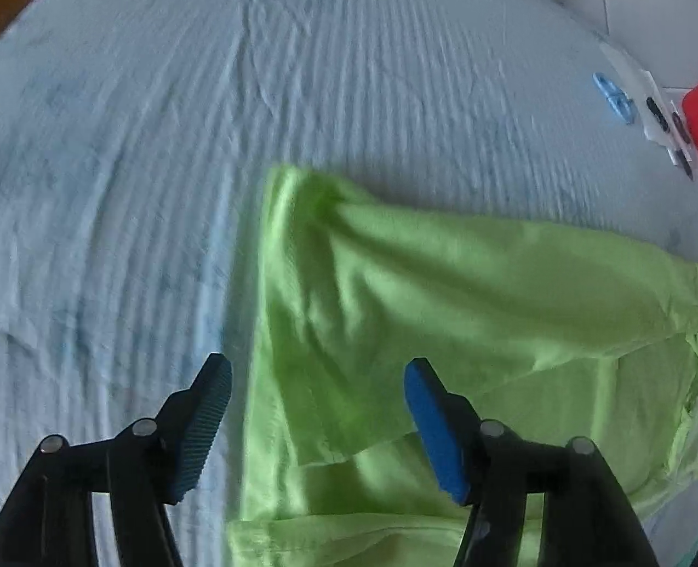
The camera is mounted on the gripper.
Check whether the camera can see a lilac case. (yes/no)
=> no
which of pixel (564, 351) and pixel (259, 490) does the camera see from farther away
=> pixel (564, 351)
Point to a pale blue striped sheet, then give the depth in cm.
=> (124, 151), 14 cm
Does this frame include the lime-green shirt? (yes/no)
=> yes
Let me know the depth of pixel (419, 84). No need to be exact.
=> 18 cm
